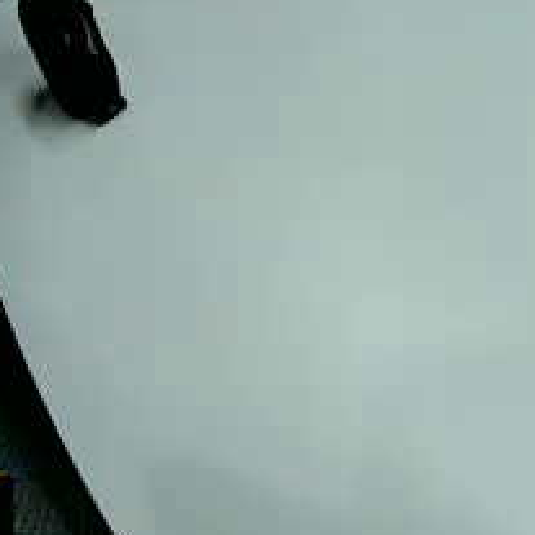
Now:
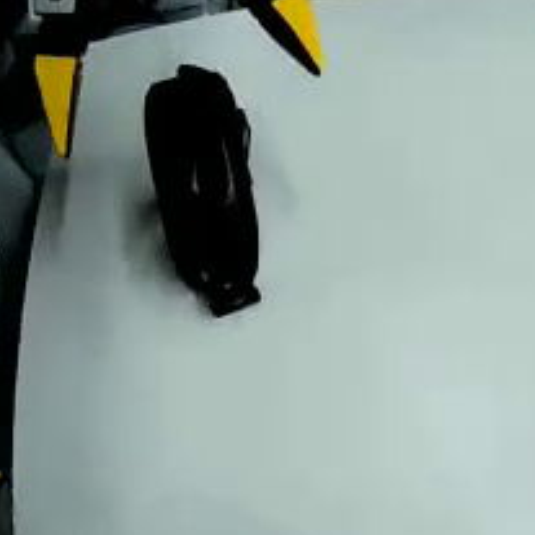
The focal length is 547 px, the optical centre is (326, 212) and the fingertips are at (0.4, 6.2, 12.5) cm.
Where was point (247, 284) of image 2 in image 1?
[116, 97]
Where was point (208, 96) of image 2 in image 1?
out of view
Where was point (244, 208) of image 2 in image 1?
[103, 55]
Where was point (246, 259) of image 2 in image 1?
[112, 85]
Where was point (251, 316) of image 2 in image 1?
[127, 121]
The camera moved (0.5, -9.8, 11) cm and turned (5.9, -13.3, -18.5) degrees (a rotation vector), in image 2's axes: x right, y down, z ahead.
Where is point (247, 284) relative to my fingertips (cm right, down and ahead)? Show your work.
Same point in image 1: (116, 97)
Lens distortion: too large to triangulate
Depth ~ 25.2 cm
Right of the camera = (x - centre x) * depth / focal length = (247 - 326) * 25.2 / 547 = -3.6 cm
Down from the camera = (y - centre y) * depth / focal length = (284 - 212) * 25.2 / 547 = 3.3 cm
From the fingertips = (right, down, depth) - fingertips = (-3.6, 3.3, 25.2) - (0.4, 6.2, 12.5) = (-4.0, -2.9, 12.7) cm
Between the fingers? no
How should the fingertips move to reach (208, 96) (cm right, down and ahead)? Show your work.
Same point in image 1: out of view, so can't triangulate
Depth ~ 26.1 cm
Right of the camera ~ -5.8 cm
Down from the camera ~ -5.7 cm
From the fingertips = (right, down, depth) - fingertips = (-5.8, -5.7, 26.1) - (0.4, 6.2, 12.5) = (-6.2, -11.9, 13.6) cm
Between the fingers? no
